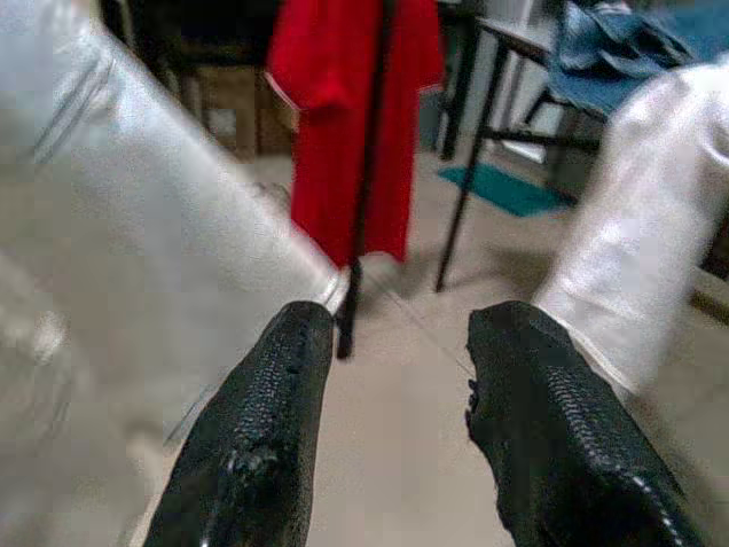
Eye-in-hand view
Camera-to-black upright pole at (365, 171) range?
93.0 centimetres.
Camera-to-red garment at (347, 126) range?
85.6 centimetres.
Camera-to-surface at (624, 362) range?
44.6 centimetres.
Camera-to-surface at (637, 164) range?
40.2 centimetres.
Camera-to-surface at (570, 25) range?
57.4 centimetres.
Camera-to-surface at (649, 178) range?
38.9 centimetres.
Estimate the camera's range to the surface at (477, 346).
9.1 centimetres.
